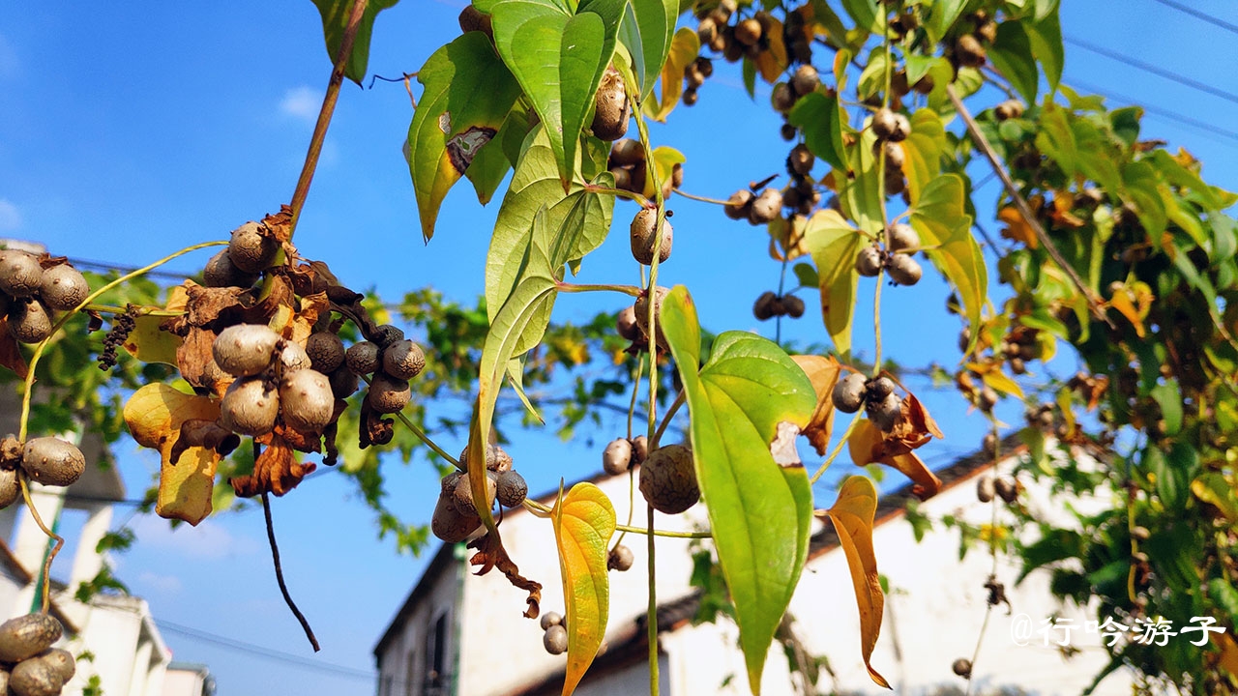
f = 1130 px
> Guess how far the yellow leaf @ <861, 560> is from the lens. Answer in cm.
29.3 centimeters
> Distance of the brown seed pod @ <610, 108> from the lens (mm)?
285 millimeters
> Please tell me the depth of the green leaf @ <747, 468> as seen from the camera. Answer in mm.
233 millimeters
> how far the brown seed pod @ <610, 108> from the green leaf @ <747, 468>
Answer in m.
0.104 meters
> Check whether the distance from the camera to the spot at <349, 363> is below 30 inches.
Yep
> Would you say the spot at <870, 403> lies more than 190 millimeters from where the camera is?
Yep
